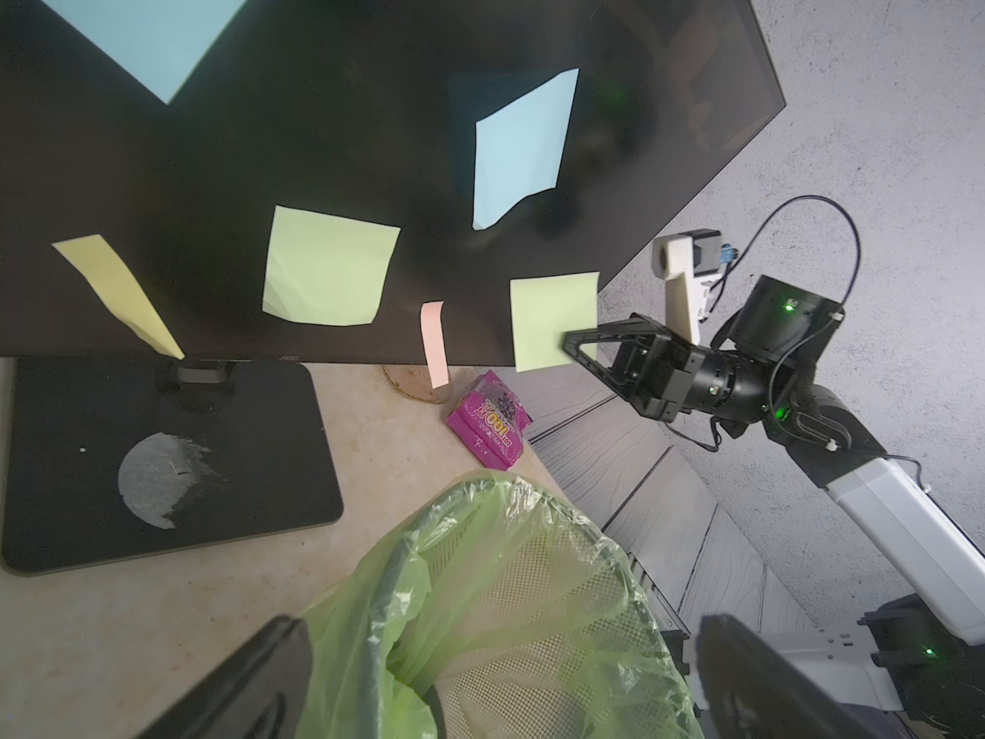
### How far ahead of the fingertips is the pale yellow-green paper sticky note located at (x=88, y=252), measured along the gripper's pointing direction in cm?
about 14.5 cm

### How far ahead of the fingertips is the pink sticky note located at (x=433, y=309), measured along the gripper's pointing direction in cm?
about 28.9 cm

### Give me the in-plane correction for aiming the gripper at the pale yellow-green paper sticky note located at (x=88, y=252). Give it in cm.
19.4 cm to the left and 5.1 cm up

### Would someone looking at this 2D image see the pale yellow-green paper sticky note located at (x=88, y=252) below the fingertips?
no

